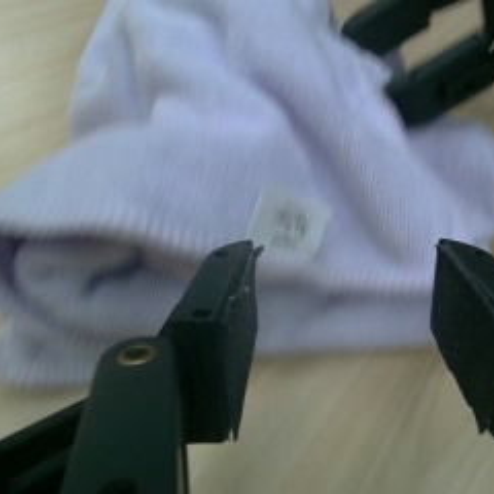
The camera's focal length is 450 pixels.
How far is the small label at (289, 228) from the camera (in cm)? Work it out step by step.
Physical size ≈ 2.6 cm
Endpoints: (251, 215), (319, 239)
Size in pixels = √((319 - 251)² + (239 - 215)²) = 72 px
Distance from the camera = focal length × physical size / size in pixels = 450 × 2.6 / 72 = 16.2 cm
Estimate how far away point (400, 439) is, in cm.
16.4
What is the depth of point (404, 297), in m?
0.176
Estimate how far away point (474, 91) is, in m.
0.171
